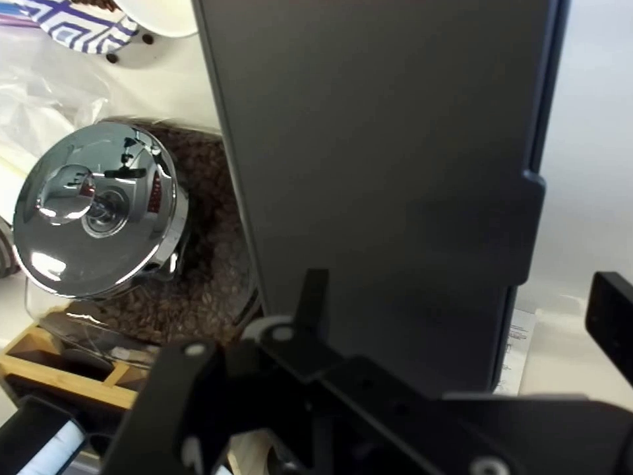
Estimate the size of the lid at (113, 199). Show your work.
True span ≈ 12.4 cm
Edges: (16, 252), (173, 167)
Span in the image = sqrt((173 - 16)^2 + (252 - 167)^2) = 179 px
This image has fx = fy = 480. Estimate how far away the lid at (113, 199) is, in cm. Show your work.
Distance = focal length * true span / span in the image = 480 * 12.4 / 179 = 33.3 cm
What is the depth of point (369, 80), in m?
0.16
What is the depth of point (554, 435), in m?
0.09
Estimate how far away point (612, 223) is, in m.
0.40
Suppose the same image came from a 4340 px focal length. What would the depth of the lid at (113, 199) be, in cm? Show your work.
Distance = focal length * true span / span in the image = 4340 * 12.4 / 179 = 300.6 cm
